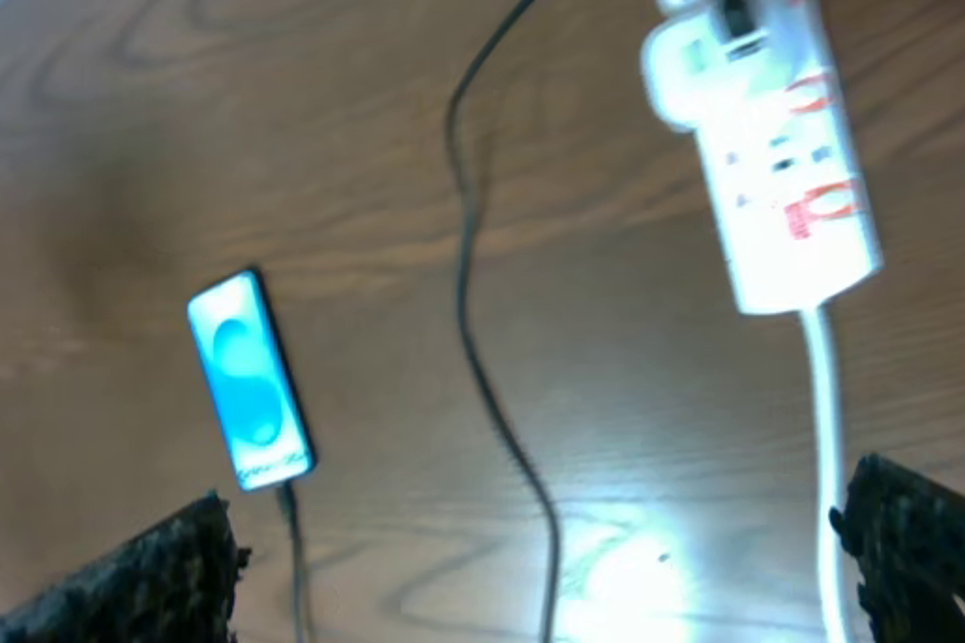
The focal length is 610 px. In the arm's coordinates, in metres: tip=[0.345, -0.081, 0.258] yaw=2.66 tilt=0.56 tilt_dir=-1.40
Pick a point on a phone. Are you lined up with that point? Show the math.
Phone: at (231, 323)
Where the gripper would land: (686, 369)
Error right in the image ~ -0.335 m
Error up in the image ~ 0.024 m
Image right, in the arm's axes = (cos(yaw), sin(yaw)) = (cos(2.66), sin(2.66)) = (-0.886, 0.463)
Image up, in the arm's axes = (-sin(yaw), cos(yaw)) = (-0.463, -0.886)
Move = error right * image right + error up * image up = -0.335 * (-0.886, 0.463) + 0.024 * (-0.463, -0.886) = (0.286, -0.176) m
Target = tip + move = (0.345, -0.081) + (0.286, -0.176) = (0.631, -0.257) m
Distance to move = sqrt(0.286**2 + (-0.176)**2) = 0.336 m
Lined up (within 0.02 m)? 0.336 >= 0.02, so no
